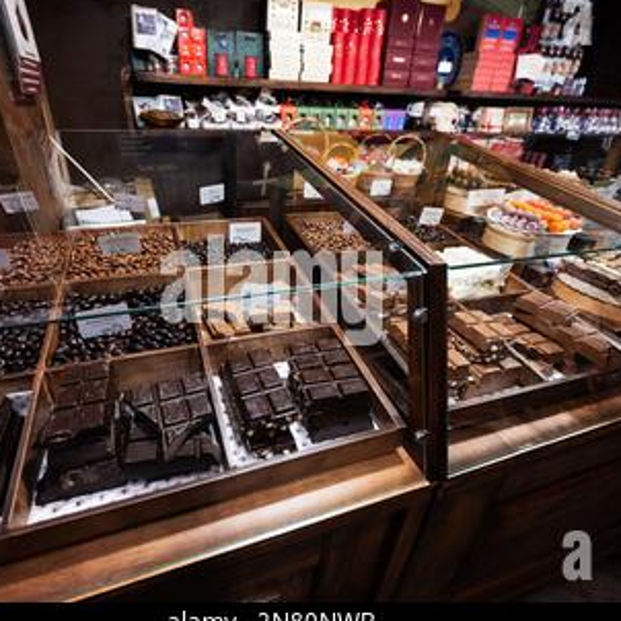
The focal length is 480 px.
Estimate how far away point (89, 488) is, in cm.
72.4
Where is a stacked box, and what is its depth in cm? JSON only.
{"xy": [492, 56], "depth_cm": 204.1}
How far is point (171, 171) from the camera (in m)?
1.368
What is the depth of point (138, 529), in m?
0.708
